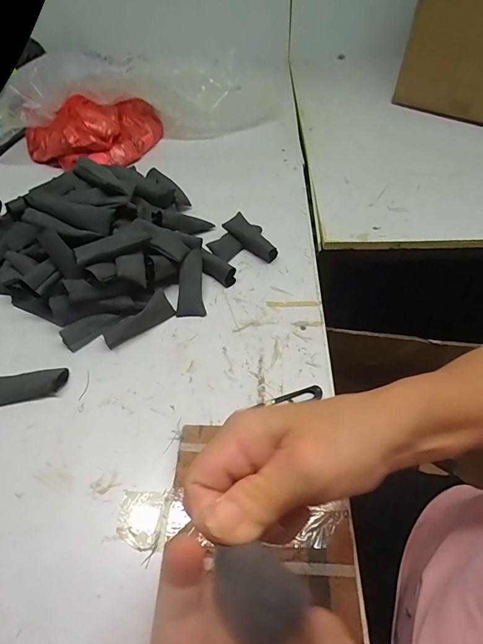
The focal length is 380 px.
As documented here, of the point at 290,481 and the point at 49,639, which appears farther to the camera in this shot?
the point at 49,639

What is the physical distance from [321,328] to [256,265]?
156 mm

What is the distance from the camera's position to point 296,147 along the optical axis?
2.744 feet

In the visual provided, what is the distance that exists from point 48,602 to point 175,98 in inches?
34.10

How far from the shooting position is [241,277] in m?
0.594

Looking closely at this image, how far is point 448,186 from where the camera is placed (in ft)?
2.588

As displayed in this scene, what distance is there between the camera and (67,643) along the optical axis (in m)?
0.327

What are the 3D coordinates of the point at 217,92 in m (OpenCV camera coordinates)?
(-0.054, -0.510, 0.838)

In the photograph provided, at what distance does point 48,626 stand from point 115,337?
31.3 cm

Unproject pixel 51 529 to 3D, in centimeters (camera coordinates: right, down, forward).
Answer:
(-19.3, 21.1, 38.4)

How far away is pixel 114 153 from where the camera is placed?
80.1 cm

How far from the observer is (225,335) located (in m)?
0.530

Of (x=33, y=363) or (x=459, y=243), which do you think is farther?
(x=459, y=243)

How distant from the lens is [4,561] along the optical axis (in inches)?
14.53

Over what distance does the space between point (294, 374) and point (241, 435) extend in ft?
1.042

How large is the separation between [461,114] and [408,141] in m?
0.147

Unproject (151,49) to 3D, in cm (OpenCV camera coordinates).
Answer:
(-25.7, -77.8, 107.8)

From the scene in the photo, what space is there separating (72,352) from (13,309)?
5.71 inches

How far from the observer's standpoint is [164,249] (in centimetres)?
55.8

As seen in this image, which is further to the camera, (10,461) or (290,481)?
(10,461)

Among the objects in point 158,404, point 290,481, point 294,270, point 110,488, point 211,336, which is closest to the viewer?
point 290,481

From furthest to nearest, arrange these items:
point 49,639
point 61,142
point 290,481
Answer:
point 61,142
point 49,639
point 290,481

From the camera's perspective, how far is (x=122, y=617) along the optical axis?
0.338 m
